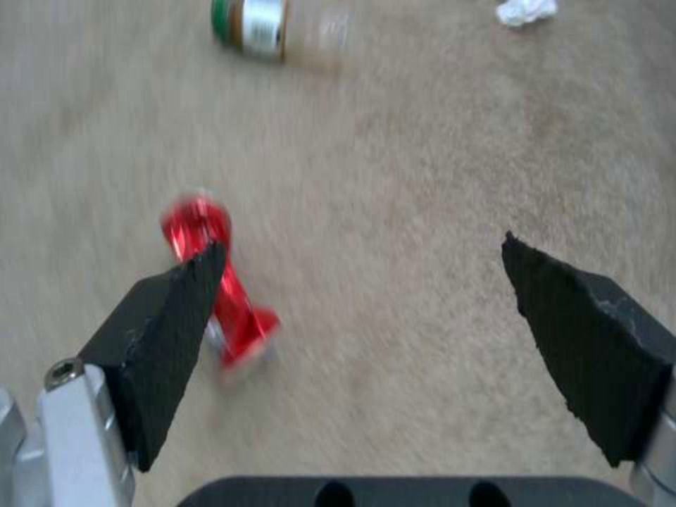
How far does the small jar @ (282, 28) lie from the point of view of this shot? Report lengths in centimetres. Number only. 41.0
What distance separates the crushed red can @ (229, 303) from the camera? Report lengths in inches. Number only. 9.9
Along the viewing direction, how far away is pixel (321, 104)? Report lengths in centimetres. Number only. 42.5
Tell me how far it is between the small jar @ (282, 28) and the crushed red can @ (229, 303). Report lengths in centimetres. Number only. 28.0
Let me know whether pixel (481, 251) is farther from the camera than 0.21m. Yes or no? Yes
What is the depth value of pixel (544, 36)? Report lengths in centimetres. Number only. 56.9
